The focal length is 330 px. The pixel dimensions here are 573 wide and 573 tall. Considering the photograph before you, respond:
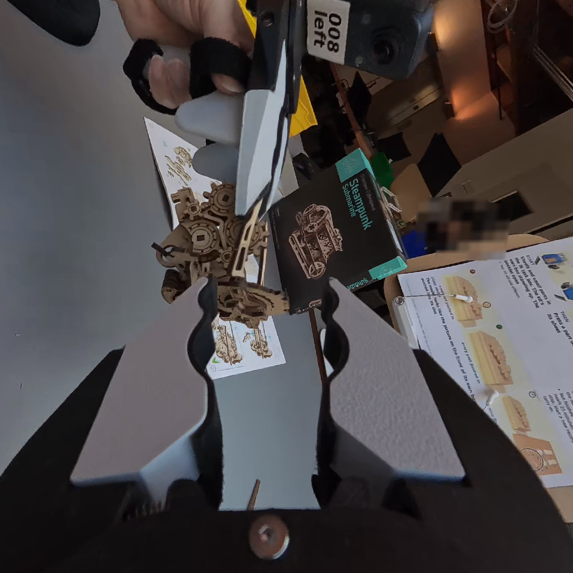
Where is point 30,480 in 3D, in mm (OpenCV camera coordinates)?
(-48, 36, 58)

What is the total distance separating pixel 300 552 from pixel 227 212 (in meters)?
0.165

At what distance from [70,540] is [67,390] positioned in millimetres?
185

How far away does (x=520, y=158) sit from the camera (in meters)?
4.721

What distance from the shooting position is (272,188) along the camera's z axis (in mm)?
210

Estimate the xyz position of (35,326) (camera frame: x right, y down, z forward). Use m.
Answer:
(-0.158, 0.025, 0.201)

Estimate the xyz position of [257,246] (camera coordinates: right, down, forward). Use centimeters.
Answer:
(-1.6, -2.2, 18.5)

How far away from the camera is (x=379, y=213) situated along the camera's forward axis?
17.32 inches

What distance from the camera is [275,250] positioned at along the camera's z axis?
53.1 centimetres

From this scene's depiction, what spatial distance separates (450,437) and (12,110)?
1.122ft

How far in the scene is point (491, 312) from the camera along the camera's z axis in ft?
1.460

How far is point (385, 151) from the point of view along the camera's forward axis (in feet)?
10.264

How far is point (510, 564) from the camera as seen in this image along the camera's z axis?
0.162ft

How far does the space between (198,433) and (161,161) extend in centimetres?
37.0

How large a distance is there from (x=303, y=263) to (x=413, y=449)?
0.427m

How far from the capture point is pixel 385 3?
0.696ft

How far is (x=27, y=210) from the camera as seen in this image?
227 millimetres

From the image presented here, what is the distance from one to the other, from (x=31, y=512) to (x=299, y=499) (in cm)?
34.7
